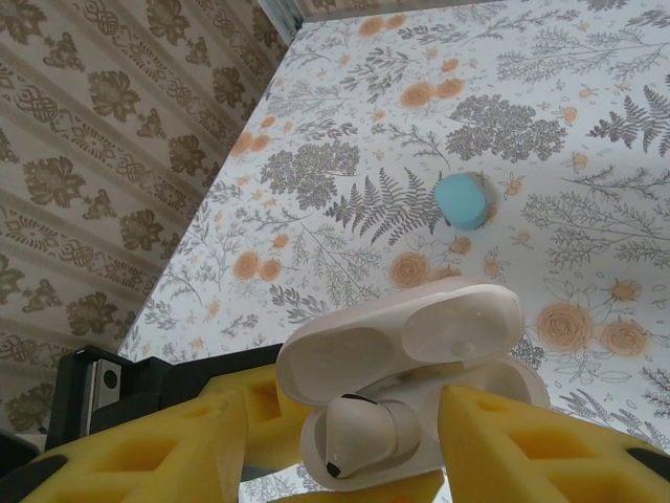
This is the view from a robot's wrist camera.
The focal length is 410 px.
> Check whether the width of the teal-blue earbud located at (462,201) is under 2 cm.
no
> Looking at this photo, what's the depth of the teal-blue earbud located at (462,201)? Use a full sentence.
The range from the camera to the teal-blue earbud located at (462,201) is 39.7 cm.
> From this vantage point, how far off is the charging case located at (404,368)? Use a full sentence.
The distance from the camera to the charging case located at (404,368) comes out to 9.7 cm.
